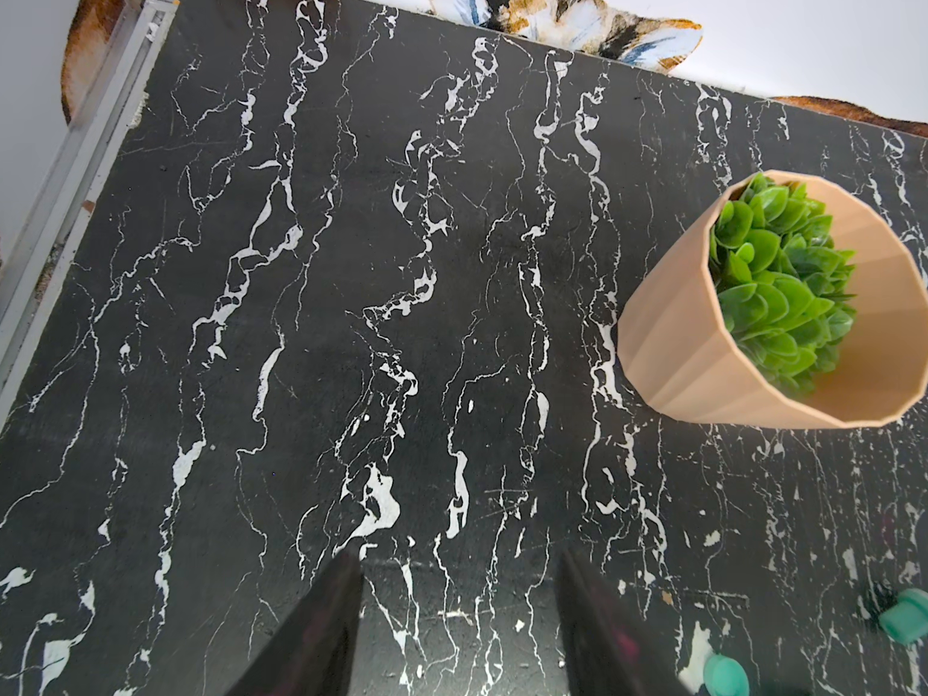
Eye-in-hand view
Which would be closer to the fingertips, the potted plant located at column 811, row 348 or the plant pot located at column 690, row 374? the plant pot
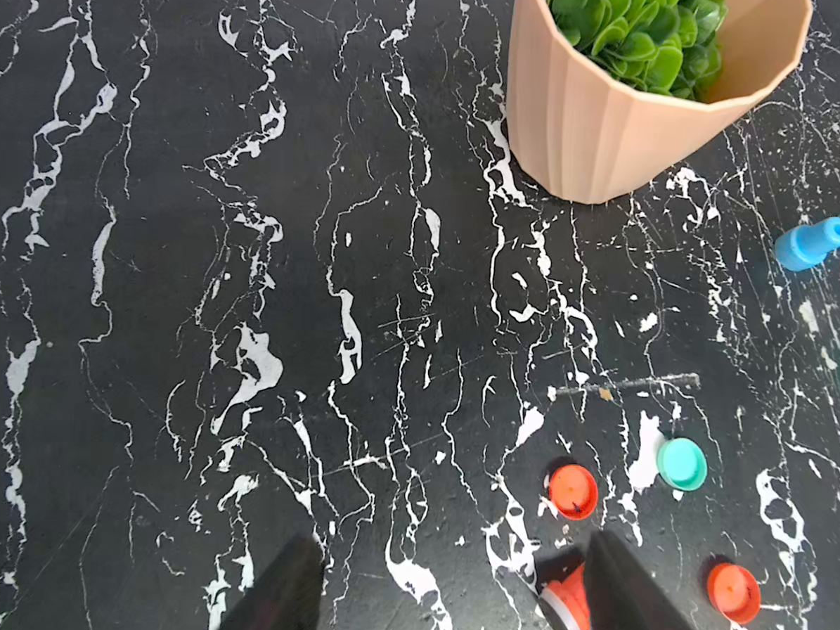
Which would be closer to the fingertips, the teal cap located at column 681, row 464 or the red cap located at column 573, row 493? the red cap
